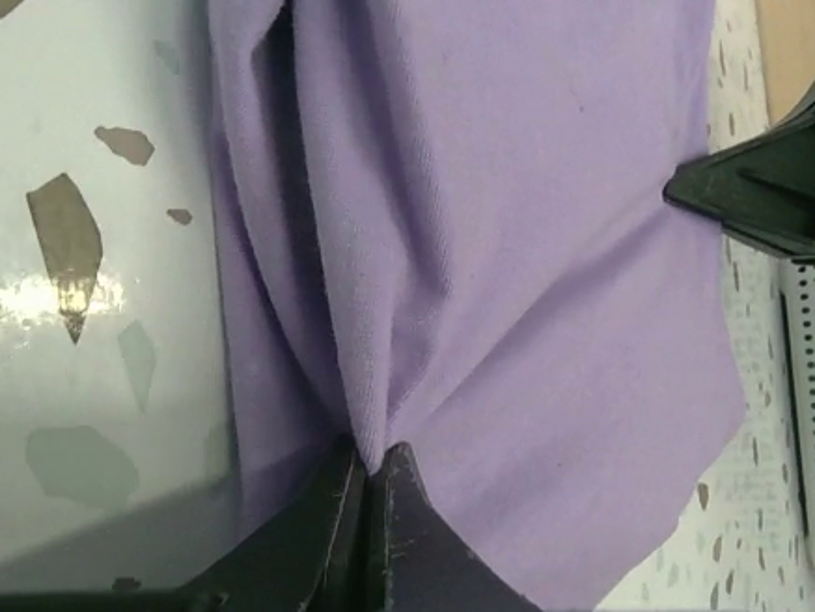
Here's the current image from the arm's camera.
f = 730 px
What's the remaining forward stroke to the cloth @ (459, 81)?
Approximately 3.3 in
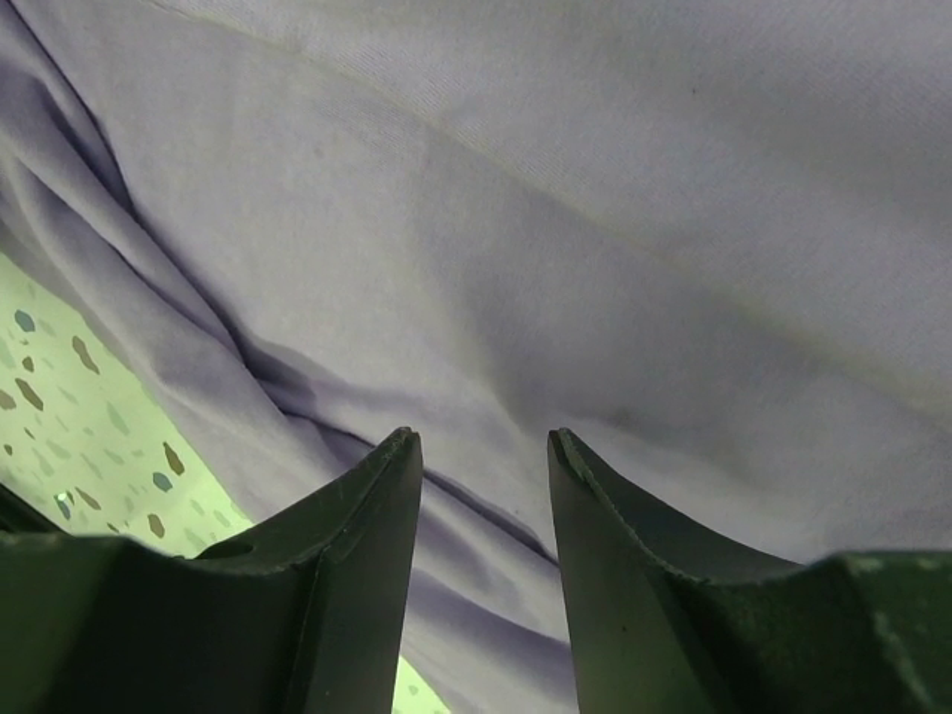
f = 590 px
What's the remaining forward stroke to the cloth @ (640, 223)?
Approximately 1.0 in
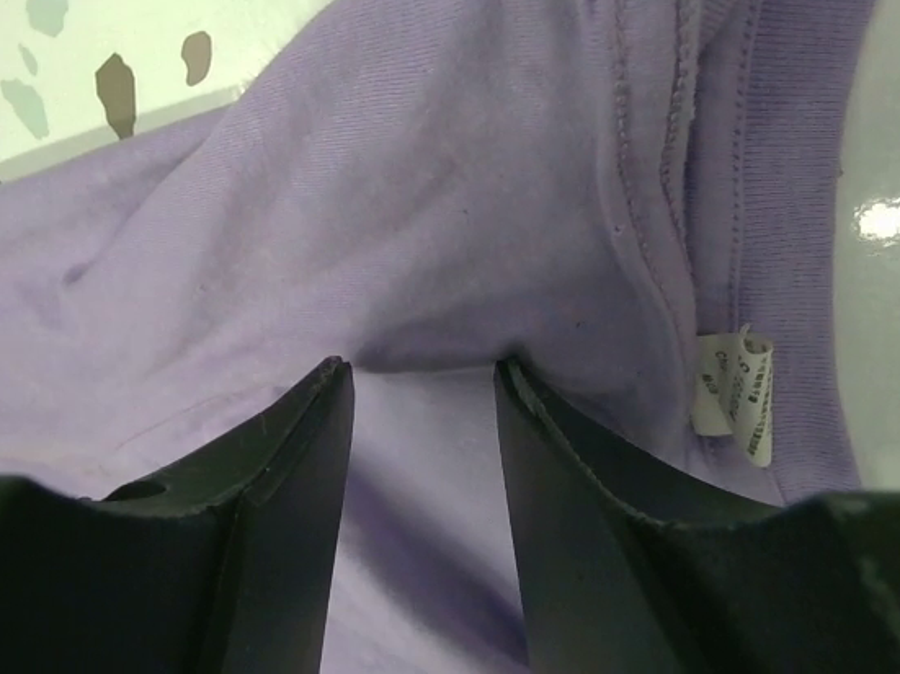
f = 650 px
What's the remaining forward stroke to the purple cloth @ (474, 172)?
Approximately 0.7 in
